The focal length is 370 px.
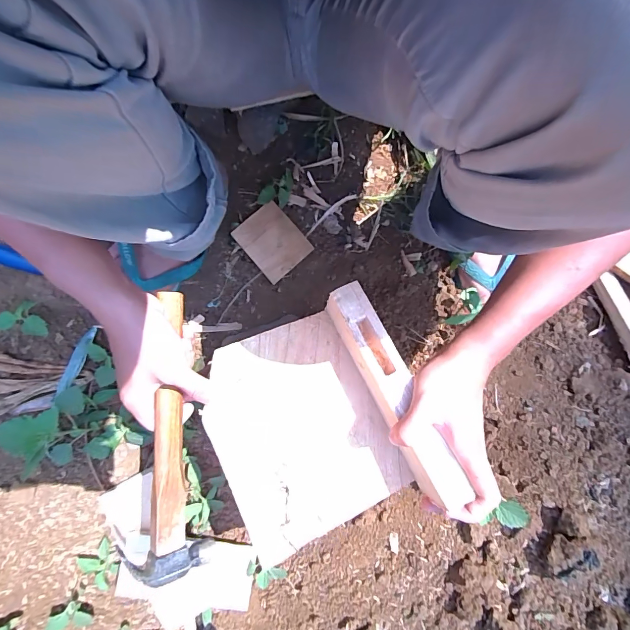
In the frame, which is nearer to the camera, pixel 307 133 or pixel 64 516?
pixel 64 516

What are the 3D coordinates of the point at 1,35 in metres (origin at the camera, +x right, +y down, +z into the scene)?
(-0.113, -0.101, 0.135)

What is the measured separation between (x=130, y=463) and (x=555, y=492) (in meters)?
0.526

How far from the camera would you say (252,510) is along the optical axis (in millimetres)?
359

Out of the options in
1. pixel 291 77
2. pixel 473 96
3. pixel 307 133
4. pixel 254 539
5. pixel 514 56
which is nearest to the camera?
pixel 514 56

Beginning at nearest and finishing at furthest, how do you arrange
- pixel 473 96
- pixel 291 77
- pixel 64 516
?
pixel 473 96, pixel 291 77, pixel 64 516

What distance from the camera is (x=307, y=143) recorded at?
55.9 centimetres

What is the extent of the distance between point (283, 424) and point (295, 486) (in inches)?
2.40

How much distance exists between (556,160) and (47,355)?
56.0 centimetres

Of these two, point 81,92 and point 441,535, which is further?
point 441,535

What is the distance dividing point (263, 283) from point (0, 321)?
31.1 centimetres

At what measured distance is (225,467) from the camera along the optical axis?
1.201ft

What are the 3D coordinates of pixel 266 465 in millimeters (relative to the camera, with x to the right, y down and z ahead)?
(-49, 151, 372)

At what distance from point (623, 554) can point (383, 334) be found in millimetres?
385

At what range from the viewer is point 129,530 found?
1.507 feet

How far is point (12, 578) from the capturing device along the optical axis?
0.426 m

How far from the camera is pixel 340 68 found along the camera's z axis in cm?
33.9

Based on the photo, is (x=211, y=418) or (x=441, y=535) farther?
(x=441, y=535)

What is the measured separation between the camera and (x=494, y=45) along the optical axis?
138 millimetres

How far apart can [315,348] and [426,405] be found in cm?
13.5

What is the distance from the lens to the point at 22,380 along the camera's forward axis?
0.458 m

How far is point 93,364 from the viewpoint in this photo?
1.604 feet

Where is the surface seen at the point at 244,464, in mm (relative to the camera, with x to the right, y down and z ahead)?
(-71, 150, 370)
